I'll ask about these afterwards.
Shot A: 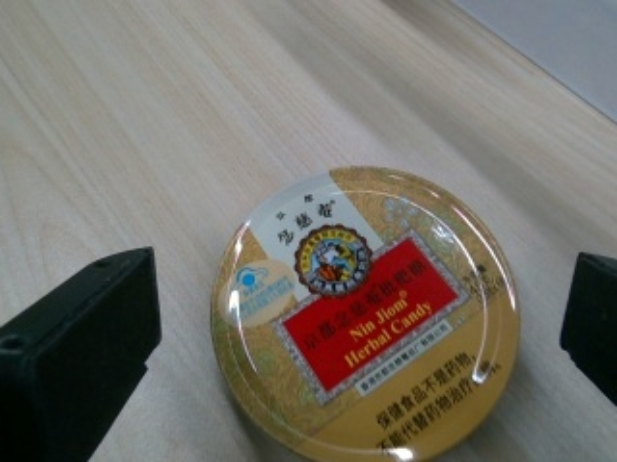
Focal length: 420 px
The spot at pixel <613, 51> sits 14.4 centimeters from the camera.
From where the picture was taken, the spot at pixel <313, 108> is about 14.6 centimeters away.
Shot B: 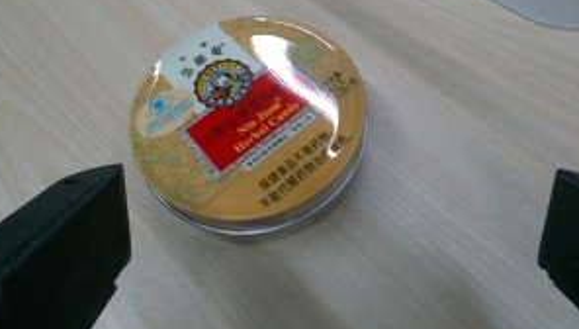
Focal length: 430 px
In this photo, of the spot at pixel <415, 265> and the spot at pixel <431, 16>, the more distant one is the spot at pixel <431, 16>.
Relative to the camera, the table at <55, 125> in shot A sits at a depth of 15.2 centimeters.
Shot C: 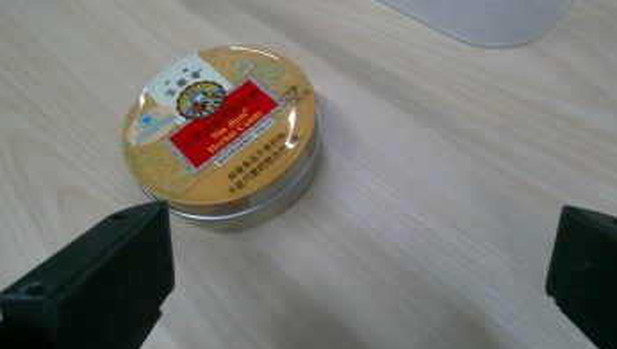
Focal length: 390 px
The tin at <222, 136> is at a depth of 13.3 centimeters.
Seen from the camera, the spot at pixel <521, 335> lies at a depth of 11.4 centimeters.
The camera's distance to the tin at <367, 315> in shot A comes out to 9.3 centimeters.
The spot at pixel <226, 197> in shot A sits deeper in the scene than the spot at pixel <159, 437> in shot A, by 2.6 centimeters.
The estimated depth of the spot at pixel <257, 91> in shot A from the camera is 15.1 centimeters.
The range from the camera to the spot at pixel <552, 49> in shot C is 16.6 centimeters.
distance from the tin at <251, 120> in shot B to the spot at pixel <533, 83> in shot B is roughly 9.9 centimeters
